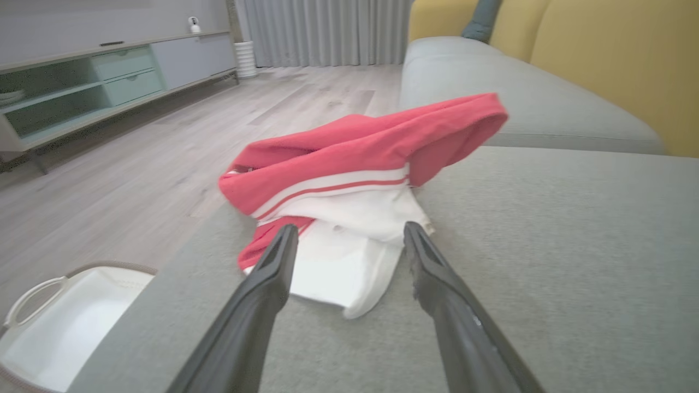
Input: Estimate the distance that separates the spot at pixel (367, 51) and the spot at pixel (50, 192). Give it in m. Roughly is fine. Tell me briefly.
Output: Around 3.3 metres, point to point.
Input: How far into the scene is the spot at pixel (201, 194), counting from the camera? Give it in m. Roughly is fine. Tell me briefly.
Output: Somewhere near 1.1 metres.
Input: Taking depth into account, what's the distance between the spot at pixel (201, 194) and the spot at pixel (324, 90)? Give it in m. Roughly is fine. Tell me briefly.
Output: My estimate is 1.7 metres.
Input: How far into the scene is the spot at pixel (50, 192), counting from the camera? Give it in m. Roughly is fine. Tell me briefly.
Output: I'd say 1.1 metres.
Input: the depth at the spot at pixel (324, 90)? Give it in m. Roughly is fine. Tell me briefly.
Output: The camera is 2.4 metres from the spot at pixel (324, 90).
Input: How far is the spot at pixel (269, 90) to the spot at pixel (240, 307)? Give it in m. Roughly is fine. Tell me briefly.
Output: Close to 2.7 metres.
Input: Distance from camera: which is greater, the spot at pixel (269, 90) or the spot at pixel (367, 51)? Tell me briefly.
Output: the spot at pixel (367, 51)
